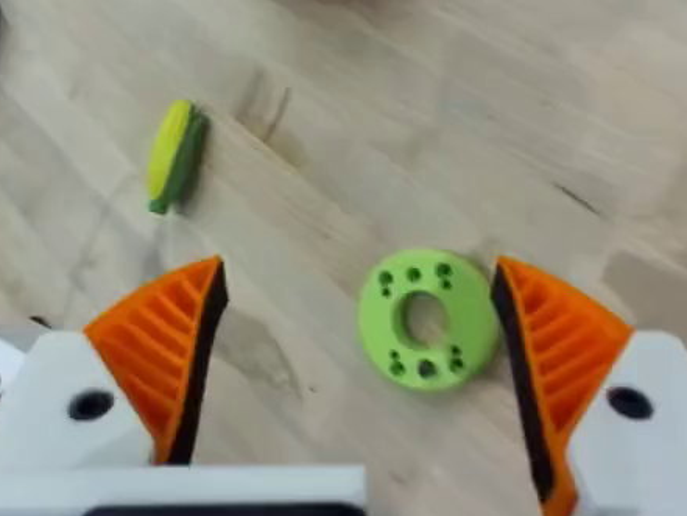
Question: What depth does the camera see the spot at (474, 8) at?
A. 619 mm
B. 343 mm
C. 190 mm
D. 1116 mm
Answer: B

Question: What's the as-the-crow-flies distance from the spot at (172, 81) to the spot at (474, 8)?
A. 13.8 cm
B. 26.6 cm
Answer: B

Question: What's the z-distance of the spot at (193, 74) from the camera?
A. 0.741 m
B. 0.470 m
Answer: B

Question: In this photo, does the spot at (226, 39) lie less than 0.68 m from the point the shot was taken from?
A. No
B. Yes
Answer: B

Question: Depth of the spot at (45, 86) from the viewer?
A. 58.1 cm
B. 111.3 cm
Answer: A

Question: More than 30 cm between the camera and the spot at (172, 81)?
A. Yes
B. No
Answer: A

